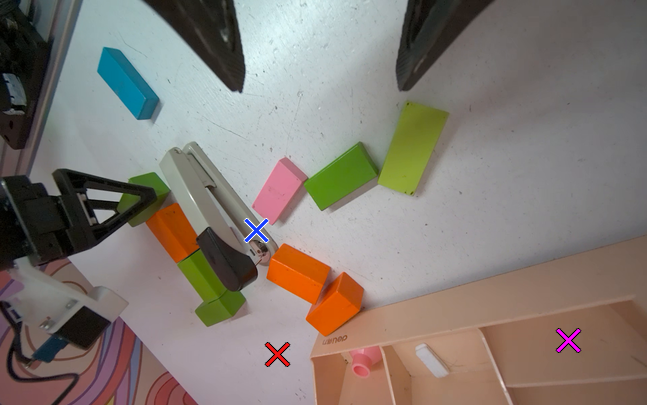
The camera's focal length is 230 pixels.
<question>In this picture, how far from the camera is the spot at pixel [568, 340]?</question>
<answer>around 0.149 m</answer>
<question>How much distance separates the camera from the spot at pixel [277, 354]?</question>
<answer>around 0.332 m</answer>
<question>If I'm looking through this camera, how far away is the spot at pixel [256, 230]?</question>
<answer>around 0.249 m</answer>
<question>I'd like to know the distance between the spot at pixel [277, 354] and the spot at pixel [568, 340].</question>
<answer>around 0.316 m</answer>
